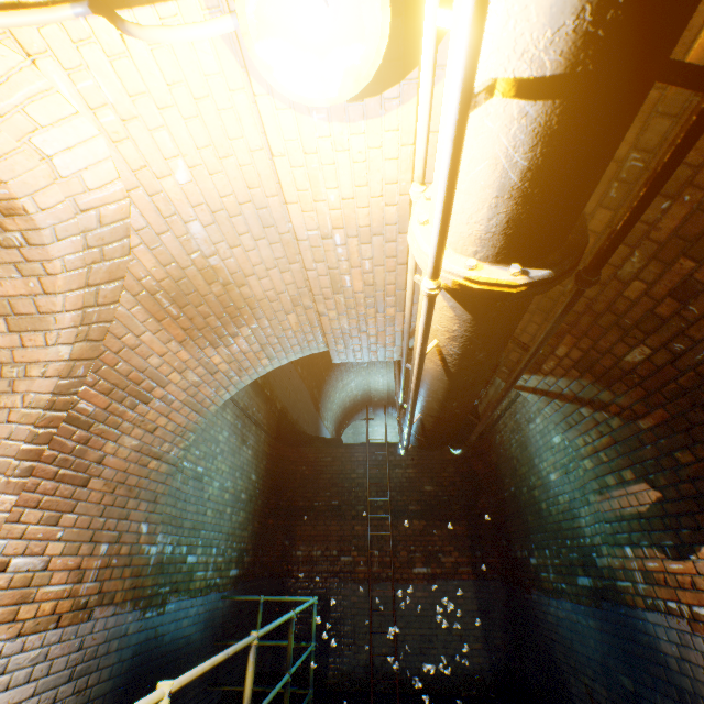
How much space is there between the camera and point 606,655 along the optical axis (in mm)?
3520

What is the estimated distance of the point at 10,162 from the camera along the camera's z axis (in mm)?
1539

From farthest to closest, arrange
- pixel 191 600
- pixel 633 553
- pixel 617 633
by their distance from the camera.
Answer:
pixel 191 600 > pixel 617 633 > pixel 633 553

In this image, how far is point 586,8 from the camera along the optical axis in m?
0.60

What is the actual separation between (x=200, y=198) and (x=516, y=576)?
7.09 metres

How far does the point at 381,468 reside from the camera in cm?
760

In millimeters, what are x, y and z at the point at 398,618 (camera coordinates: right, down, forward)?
(863, 4926, 6500)

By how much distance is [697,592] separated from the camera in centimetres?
240

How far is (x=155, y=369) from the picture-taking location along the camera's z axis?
2.95 metres

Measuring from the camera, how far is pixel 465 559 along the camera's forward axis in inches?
269

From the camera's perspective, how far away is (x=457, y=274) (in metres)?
1.16

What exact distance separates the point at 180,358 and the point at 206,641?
411 cm

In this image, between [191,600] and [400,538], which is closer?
[191,600]

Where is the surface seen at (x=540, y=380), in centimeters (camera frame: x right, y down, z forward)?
(176, 26, 328)

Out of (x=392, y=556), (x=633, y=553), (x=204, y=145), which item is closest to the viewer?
(x=204, y=145)

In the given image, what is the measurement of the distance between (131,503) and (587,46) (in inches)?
161

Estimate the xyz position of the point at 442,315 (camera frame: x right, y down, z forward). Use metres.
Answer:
(0.38, -0.15, 1.47)

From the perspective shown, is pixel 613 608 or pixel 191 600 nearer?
pixel 613 608

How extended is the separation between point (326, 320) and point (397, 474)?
5.41m

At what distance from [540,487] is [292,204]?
4.86 meters

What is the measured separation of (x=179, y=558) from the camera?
4.15 metres

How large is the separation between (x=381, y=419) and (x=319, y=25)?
20.7 meters
